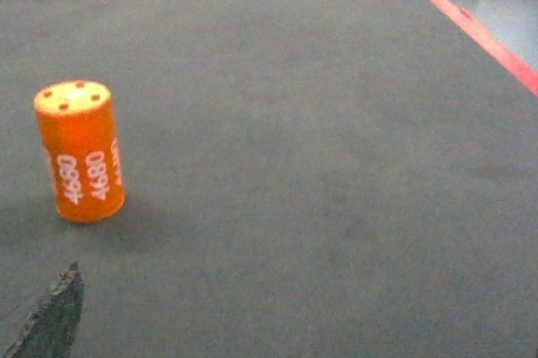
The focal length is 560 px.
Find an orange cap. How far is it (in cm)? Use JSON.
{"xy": [81, 153], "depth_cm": 33.3}
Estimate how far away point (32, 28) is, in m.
0.720
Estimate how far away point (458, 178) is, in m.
0.416
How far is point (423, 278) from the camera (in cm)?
32.4
